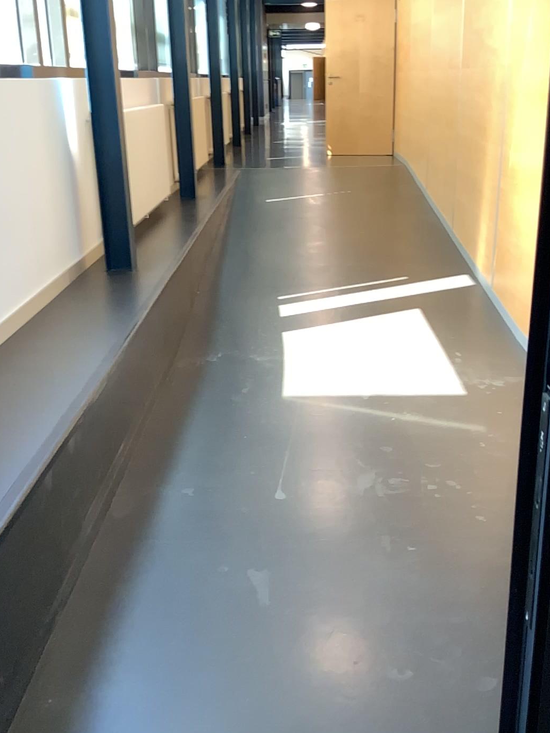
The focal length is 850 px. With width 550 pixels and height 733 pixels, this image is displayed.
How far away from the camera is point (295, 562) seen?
2.80 m

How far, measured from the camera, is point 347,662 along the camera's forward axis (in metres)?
2.31

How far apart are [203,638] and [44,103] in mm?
2937

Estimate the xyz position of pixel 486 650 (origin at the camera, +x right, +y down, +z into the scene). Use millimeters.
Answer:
(590, 790, 2340)

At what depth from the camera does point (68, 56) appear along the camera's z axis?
454cm

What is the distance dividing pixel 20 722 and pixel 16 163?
2.51 m

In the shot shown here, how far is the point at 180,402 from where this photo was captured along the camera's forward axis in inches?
165

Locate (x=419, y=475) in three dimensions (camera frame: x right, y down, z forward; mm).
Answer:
(579, 436, 3389)

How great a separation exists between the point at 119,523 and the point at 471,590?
4.15ft

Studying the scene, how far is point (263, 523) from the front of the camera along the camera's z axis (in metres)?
3.06

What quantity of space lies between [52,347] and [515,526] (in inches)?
108

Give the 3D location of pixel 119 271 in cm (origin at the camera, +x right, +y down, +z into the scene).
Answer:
(-89, -54, 486)

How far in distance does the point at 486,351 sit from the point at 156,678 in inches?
122

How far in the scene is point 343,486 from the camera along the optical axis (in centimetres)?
331

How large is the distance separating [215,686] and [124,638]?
351mm

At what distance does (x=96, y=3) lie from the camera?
4571 millimetres

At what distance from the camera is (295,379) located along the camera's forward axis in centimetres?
446

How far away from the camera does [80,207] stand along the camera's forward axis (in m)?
4.75
